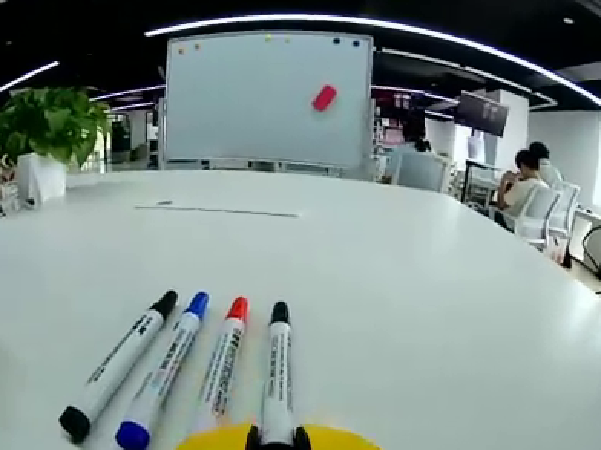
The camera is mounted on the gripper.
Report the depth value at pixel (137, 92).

4.8 m.

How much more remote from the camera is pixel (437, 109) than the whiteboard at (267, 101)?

My estimate is 4.2 m.

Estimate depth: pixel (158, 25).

Looks like 3.4 m.

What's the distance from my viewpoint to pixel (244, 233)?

It's roughly 0.4 m from the lens.

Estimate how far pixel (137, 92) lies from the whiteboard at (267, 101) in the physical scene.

It comes to 4.8 m.

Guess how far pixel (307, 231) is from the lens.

Approximately 0.4 m.

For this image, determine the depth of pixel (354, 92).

Maybe 1.2 m.

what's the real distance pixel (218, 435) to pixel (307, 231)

0.3 m or so.

